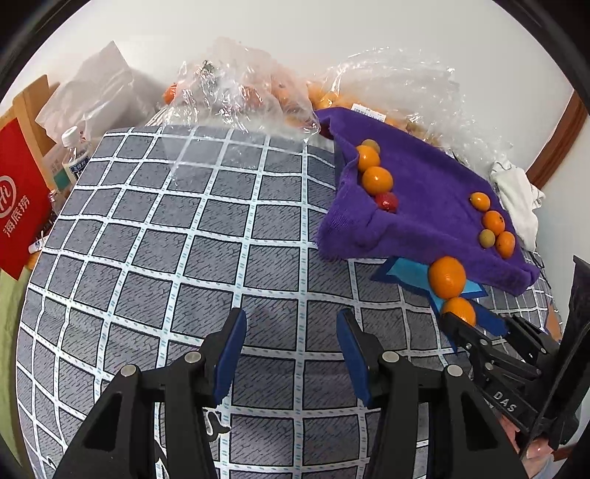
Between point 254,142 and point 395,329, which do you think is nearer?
point 395,329

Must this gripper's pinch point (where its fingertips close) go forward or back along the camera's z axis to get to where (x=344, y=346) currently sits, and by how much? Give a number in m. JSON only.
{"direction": "back", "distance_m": 0.033}

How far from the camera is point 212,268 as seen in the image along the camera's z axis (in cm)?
14.9

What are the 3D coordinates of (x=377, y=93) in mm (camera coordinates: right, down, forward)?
(150, -285, 300)

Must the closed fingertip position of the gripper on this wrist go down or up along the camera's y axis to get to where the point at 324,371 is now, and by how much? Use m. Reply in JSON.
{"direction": "down", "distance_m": 0.038}

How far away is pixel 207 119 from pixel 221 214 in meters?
0.13

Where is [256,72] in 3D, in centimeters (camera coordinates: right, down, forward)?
(-4.5, -23.9, 22.0)

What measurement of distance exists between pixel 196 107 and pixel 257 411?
0.29 metres

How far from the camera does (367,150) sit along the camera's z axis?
216 mm

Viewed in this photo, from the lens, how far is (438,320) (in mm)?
167

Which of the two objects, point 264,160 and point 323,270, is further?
point 264,160

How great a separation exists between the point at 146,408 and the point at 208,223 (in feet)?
0.46

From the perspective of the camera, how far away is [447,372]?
62 mm

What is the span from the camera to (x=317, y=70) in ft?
0.95

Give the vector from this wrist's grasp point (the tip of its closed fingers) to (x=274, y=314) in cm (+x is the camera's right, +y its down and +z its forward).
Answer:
(-1.0, 0.2, 1.1)

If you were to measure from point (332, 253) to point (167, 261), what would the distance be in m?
0.12

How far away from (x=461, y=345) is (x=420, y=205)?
169 millimetres

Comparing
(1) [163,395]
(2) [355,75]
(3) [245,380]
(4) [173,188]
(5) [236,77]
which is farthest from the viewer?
(2) [355,75]

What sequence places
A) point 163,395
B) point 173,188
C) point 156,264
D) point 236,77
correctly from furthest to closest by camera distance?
1. point 236,77
2. point 173,188
3. point 156,264
4. point 163,395

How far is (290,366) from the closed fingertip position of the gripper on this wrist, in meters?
0.03

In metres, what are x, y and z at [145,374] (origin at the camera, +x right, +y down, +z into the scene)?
(-0.057, 0.046, 0.066)

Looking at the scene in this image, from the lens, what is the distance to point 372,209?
0.15 metres

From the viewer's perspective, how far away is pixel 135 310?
0.390ft

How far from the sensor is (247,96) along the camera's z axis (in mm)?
221

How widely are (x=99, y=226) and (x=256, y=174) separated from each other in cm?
15.4

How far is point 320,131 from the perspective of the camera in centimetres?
25.4
